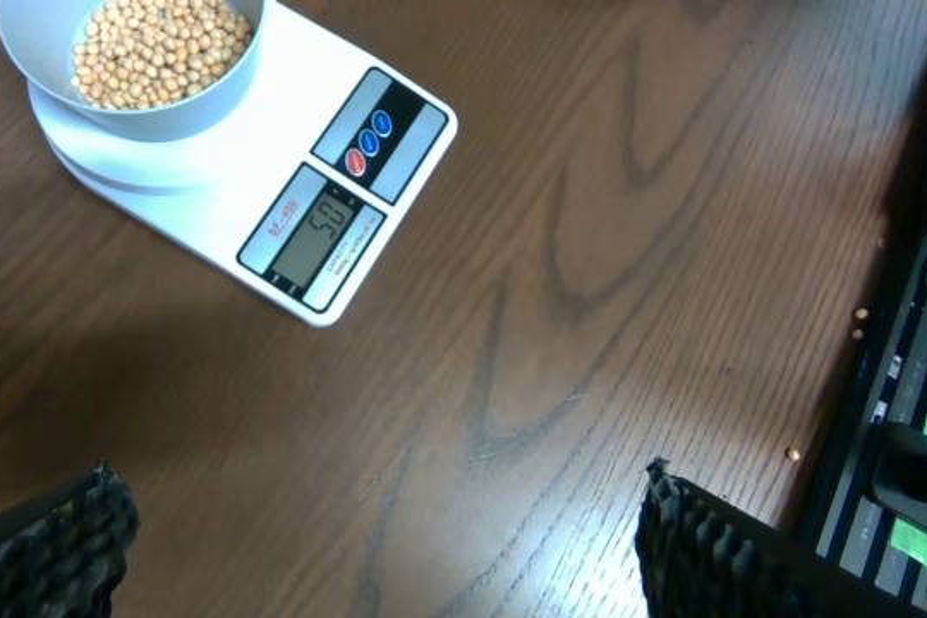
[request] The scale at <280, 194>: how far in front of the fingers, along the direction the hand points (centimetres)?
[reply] ~22.7 cm
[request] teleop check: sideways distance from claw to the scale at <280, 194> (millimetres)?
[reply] left: 59 mm
